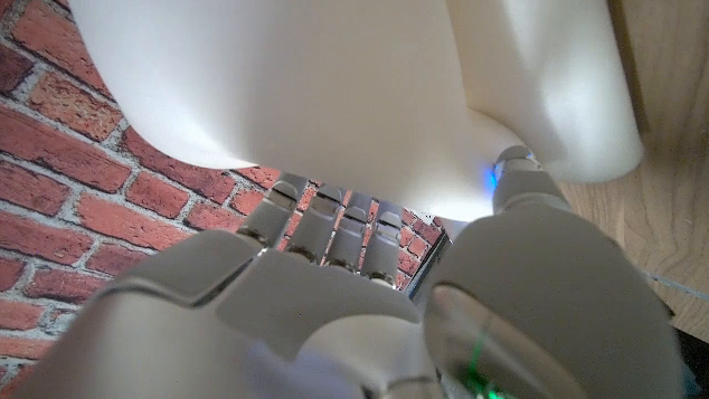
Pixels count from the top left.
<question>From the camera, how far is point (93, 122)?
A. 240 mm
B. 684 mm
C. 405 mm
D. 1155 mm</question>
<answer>C.</answer>
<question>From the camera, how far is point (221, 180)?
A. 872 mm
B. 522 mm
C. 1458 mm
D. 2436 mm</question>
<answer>B.</answer>
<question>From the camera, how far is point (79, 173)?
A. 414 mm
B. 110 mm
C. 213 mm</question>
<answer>A.</answer>
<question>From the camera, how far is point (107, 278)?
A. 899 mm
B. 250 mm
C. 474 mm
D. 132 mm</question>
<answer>C.</answer>
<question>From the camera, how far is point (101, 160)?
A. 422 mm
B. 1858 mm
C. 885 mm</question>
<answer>A.</answer>
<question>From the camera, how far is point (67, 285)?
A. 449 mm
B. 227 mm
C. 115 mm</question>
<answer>A.</answer>
